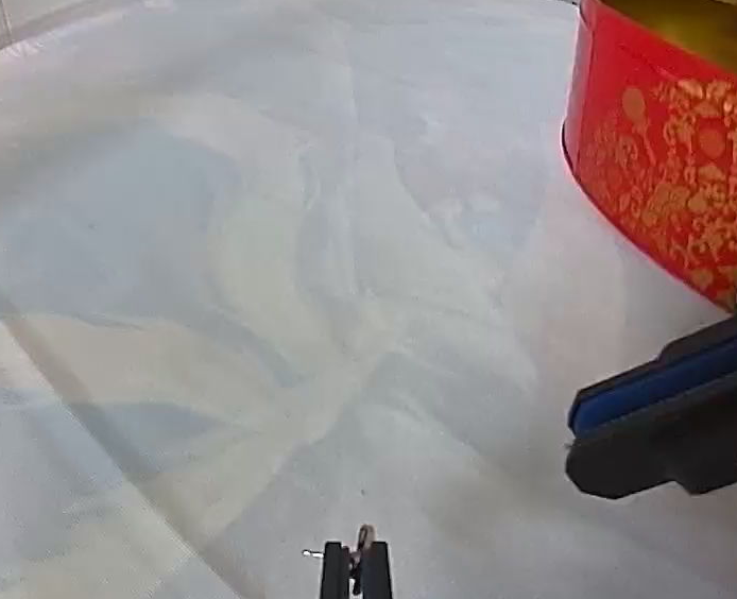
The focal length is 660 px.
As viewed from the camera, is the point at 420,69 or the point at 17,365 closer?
the point at 17,365

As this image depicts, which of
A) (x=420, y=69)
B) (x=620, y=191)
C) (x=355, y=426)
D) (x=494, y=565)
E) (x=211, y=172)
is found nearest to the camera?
(x=494, y=565)

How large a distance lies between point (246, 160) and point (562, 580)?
22.8 cm

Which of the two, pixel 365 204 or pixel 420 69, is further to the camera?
pixel 420 69

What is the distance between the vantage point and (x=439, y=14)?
473mm

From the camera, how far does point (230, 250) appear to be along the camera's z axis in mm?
245

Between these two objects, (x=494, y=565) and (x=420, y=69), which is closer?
(x=494, y=565)

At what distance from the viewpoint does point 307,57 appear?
39.8cm

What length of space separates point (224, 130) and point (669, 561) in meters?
0.277

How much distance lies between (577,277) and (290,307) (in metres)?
0.106

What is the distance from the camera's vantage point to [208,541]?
0.154 m

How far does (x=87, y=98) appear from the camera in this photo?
368 millimetres

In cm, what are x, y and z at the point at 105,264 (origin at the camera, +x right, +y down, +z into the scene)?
(-10.2, -1.6, 24.0)

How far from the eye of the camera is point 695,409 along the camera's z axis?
10.8cm

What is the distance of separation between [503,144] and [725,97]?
13.4 centimetres

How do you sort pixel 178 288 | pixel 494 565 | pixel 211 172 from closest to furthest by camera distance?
pixel 494 565
pixel 178 288
pixel 211 172

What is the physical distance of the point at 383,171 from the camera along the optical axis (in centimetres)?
28.8

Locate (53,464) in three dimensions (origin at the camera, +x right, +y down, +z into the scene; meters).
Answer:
(-0.092, 0.046, 0.170)

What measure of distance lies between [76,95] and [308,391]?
294mm

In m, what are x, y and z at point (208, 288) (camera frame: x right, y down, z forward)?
(-0.057, -0.005, 0.229)

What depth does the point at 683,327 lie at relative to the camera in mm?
216

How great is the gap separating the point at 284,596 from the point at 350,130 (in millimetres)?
235

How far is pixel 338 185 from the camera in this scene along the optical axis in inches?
11.01
